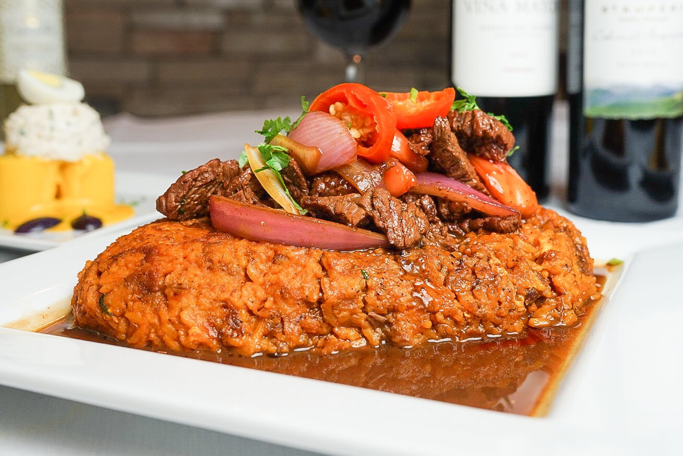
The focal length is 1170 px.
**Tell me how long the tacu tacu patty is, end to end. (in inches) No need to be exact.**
8 in

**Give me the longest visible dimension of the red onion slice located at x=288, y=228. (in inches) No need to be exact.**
3 in

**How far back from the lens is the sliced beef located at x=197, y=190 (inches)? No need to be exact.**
19 in

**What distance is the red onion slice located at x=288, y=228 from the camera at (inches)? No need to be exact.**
17 in

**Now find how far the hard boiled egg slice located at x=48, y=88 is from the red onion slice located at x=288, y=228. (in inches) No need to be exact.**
11 in

